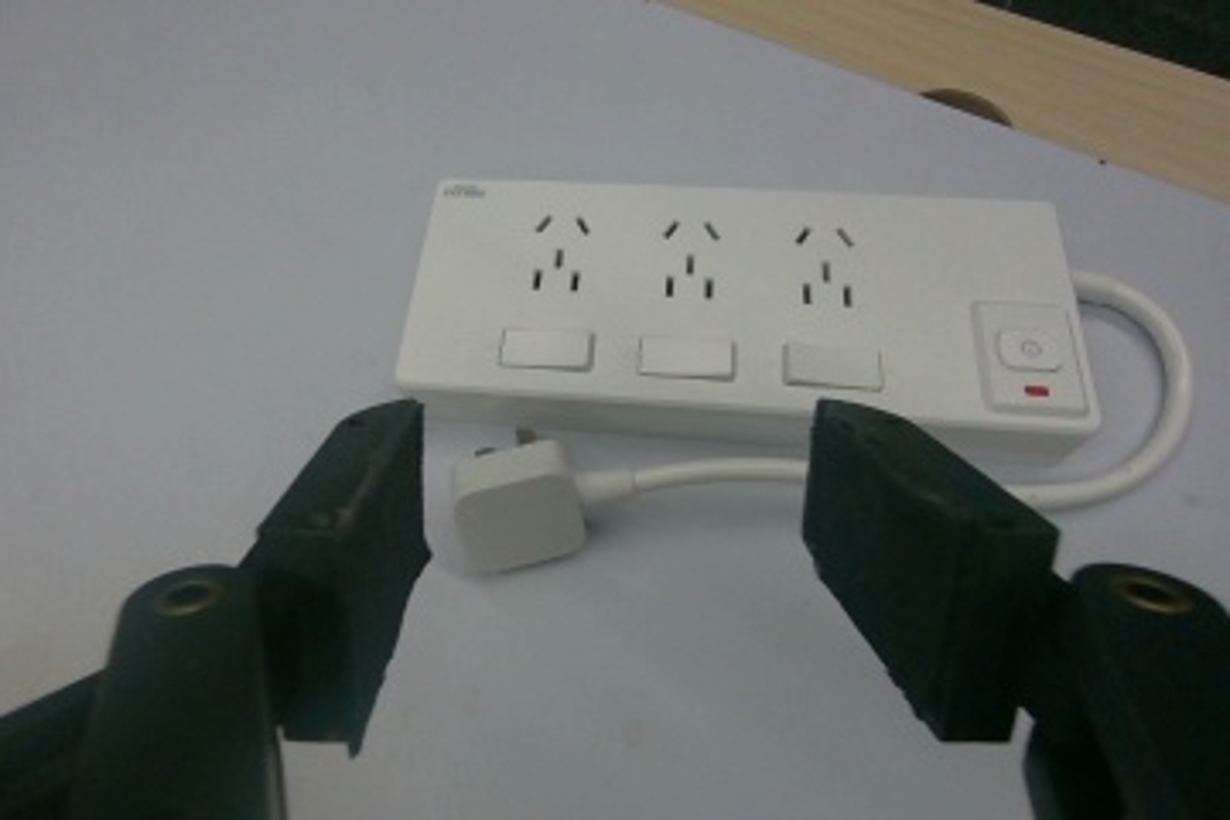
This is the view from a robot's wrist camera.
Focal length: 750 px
[request] Suppose the robot wants the wooden strip located at (1023, 80) to leave its view as fast as possible. Should it rotate the camera right or left?
[reply] Left.
[request] Starting at the wooden strip located at (1023, 80) and applying the offset to the white power strip located at (743, 316) twice, on which side of the white power strip located at (743, 316) do you land, left or right?
[reply] Left.
